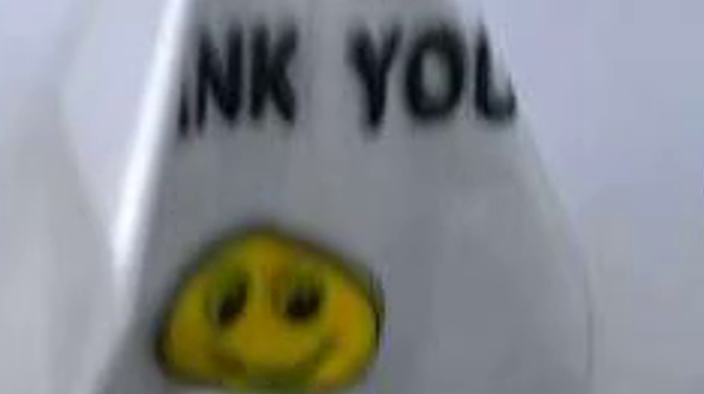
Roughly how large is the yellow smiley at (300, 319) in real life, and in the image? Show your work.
Real size ≈ 9.5 cm
Edge pixels: (172, 296), (377, 333)
Size in the image = √((377 - 172)² + (333 - 296)²) = 208 px
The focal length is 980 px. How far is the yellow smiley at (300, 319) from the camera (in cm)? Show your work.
Depth = focal length · real size / size in the image = 980 · 9.5 / 208 = 44.8 cm
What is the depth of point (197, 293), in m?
0.44
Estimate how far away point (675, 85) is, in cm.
55.8
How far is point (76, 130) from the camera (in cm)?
35.9
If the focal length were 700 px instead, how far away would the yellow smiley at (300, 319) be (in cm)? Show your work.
Depth = focal length · real size / size in the image = 700 · 9.5 / 208 = 32.0 cm
